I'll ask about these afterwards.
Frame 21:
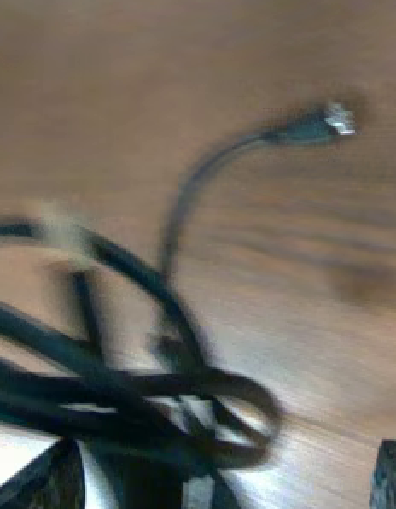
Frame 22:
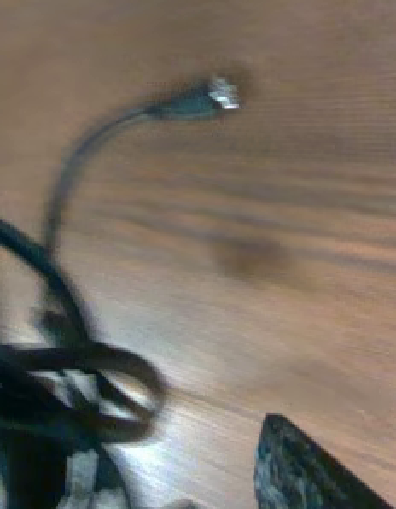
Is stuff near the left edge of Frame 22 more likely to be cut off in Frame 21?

No

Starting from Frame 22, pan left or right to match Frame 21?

Left

